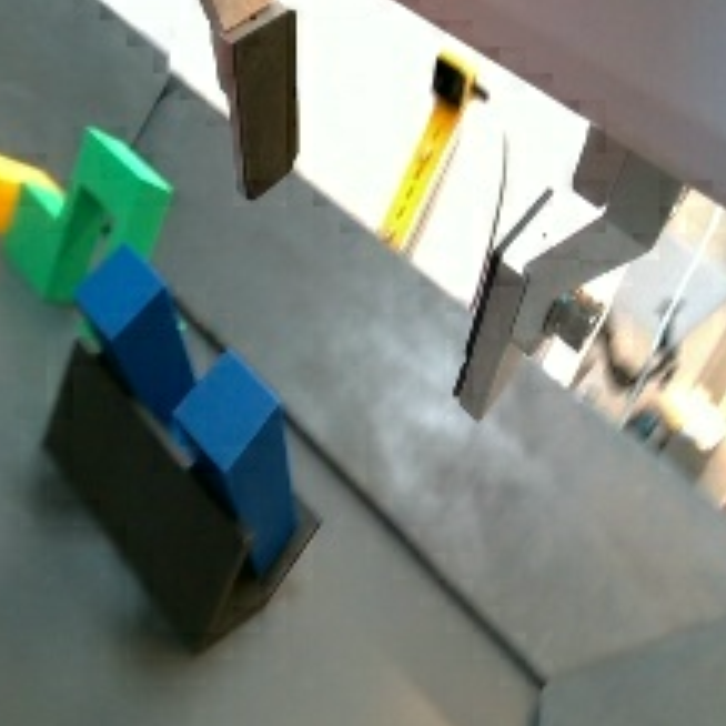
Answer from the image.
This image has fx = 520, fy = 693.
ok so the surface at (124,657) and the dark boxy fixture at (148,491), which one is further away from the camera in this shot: The dark boxy fixture at (148,491).
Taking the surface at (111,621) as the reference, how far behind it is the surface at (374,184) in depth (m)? 0.585 m.
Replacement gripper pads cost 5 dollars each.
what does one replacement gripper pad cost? 5 dollars
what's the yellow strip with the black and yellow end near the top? It's a tape measure with its blade pulled out.
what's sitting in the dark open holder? a blue U-shaped block
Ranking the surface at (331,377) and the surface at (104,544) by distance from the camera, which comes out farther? The surface at (331,377).
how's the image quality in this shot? It's soft and a bit blurry, with the bright background areas blown out.
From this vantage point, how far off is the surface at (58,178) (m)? 0.507 m.
